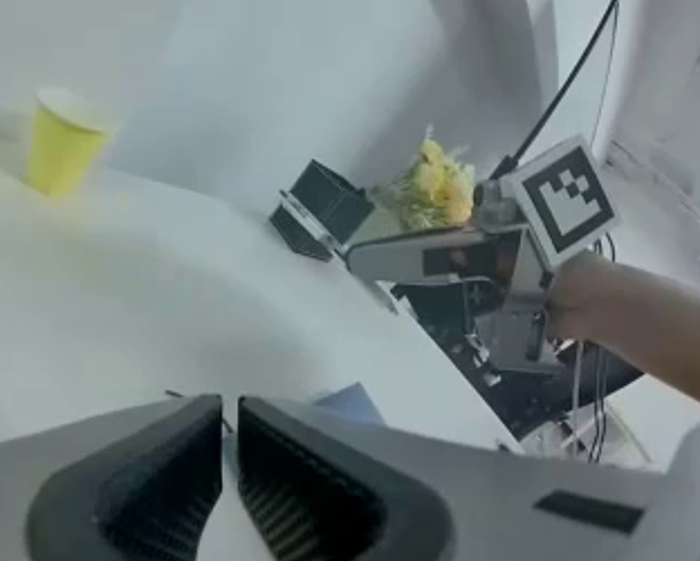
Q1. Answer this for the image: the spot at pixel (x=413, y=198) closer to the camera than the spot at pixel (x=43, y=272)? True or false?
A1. False

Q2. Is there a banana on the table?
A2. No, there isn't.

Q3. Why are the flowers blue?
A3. The flowers are actually yellow, not blue.

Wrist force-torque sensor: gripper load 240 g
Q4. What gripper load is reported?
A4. The reported gripper load is 240 g.

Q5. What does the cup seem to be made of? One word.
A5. Paper

